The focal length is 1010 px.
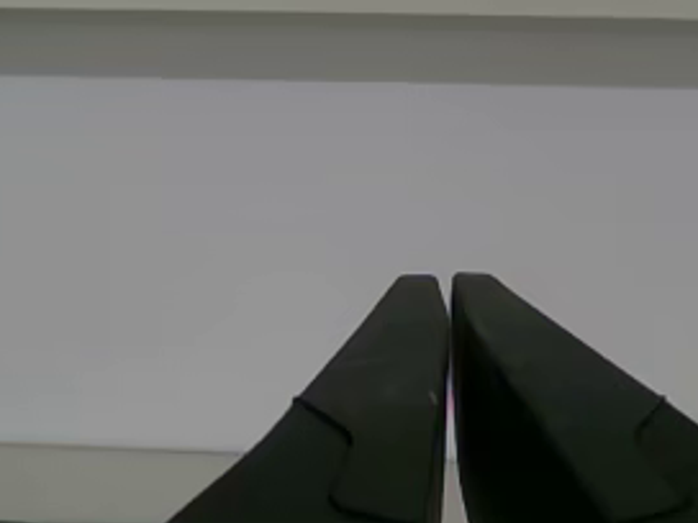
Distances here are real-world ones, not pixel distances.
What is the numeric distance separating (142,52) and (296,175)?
0.356 ft

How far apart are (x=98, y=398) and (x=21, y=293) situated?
81 mm

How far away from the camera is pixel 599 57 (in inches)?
21.03

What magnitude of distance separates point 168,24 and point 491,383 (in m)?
0.478

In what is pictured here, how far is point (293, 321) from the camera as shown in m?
0.601

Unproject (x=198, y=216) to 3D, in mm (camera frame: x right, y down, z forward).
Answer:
(-86, -26, 576)

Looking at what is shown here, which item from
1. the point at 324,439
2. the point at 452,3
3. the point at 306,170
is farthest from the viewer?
the point at 306,170

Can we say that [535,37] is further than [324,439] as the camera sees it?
Yes

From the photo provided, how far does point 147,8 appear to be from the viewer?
47.7cm

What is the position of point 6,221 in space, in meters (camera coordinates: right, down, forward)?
(-0.198, -0.023, 0.579)

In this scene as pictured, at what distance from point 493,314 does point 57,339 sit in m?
0.552

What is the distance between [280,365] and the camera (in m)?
0.613

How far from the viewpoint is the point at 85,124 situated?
0.554m

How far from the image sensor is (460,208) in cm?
57.2

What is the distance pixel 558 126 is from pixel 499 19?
0.070 m

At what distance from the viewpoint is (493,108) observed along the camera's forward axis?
0.547 m

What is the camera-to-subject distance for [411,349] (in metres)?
0.085

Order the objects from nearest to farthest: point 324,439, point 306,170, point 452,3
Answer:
point 324,439 → point 452,3 → point 306,170

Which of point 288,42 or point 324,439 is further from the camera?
point 288,42

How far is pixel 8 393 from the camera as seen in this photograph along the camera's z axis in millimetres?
625

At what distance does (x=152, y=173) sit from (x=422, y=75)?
0.527 feet

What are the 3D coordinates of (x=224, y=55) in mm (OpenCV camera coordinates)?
(-68, -112, 536)
